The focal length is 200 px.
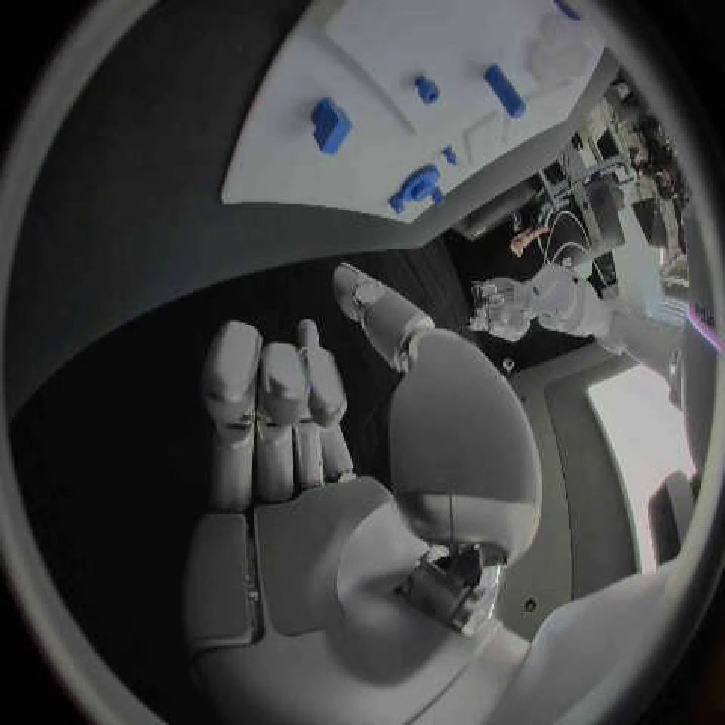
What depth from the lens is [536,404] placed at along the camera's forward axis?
7.181ft

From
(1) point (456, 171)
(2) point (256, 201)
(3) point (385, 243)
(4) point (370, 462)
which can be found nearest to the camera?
(2) point (256, 201)

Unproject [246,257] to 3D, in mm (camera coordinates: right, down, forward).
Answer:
(-131, -100, 212)

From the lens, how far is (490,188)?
42.8 centimetres

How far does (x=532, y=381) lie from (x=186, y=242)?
3845 mm

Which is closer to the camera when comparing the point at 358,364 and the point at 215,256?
the point at 215,256

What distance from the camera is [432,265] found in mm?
1789

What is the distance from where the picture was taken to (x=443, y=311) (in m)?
1.744

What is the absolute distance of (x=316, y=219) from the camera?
0.234 metres

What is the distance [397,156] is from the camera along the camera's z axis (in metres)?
0.176

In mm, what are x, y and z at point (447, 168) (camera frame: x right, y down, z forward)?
(139, -235, 239)

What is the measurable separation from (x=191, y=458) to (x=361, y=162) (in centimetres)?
49.5

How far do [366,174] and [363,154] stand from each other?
32 mm

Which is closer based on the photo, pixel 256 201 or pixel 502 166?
pixel 256 201

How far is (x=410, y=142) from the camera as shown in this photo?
16.0 cm

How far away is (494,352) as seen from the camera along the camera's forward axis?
3.220 metres

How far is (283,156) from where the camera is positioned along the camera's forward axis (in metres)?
0.114

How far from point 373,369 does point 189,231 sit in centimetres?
76.1

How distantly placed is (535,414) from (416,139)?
3154 millimetres

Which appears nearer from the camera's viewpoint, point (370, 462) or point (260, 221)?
point (260, 221)

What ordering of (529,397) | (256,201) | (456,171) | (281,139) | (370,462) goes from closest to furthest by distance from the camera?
(281,139)
(256,201)
(456,171)
(370,462)
(529,397)

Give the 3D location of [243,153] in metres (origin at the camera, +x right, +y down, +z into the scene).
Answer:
(-0.072, -0.107, 0.093)

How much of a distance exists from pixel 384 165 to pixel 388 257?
3.425 ft
